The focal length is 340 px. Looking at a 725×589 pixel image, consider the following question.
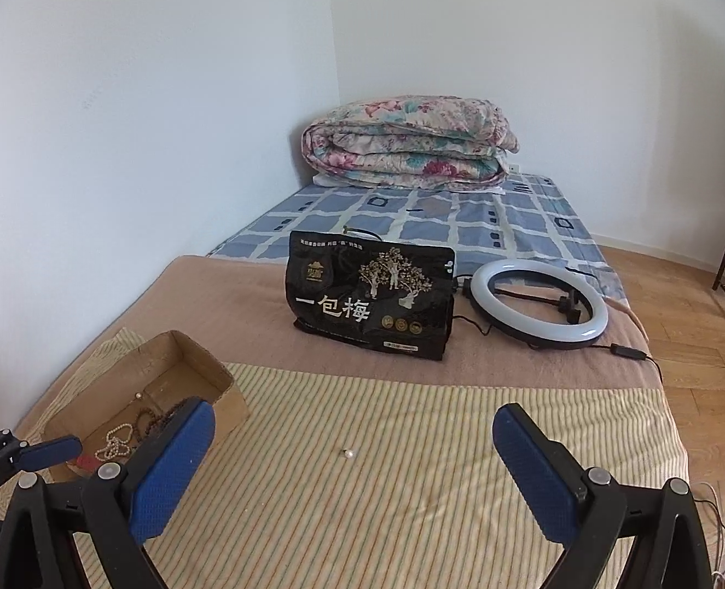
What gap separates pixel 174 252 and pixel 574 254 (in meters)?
0.97

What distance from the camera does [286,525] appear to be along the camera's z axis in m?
0.26

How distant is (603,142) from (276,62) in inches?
56.62

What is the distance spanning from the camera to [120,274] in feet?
1.86

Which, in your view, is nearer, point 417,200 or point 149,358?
point 149,358

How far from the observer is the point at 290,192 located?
119.3 cm

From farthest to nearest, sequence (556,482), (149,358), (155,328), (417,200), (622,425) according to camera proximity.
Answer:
(417,200) > (155,328) > (149,358) > (622,425) > (556,482)

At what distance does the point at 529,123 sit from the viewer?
4.110 ft

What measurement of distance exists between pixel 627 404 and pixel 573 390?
88 mm

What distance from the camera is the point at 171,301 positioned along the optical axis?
0.59 meters

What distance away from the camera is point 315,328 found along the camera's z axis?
0.50 meters

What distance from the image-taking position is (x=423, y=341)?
1.403 ft

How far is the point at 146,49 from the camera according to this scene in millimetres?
474

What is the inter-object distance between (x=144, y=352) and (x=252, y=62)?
90.9cm

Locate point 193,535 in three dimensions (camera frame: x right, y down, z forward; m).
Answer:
(-0.167, 0.240, 0.242)

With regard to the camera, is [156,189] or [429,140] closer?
[156,189]

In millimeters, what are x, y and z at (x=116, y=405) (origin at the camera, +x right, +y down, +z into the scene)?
(-341, 153, 358)

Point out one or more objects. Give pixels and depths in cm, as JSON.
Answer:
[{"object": "box", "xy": [217, 377], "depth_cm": 38.8}, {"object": "cloth", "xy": [403, 525], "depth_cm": 25.7}, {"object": "loose pearl", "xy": [347, 452], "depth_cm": 32.9}]
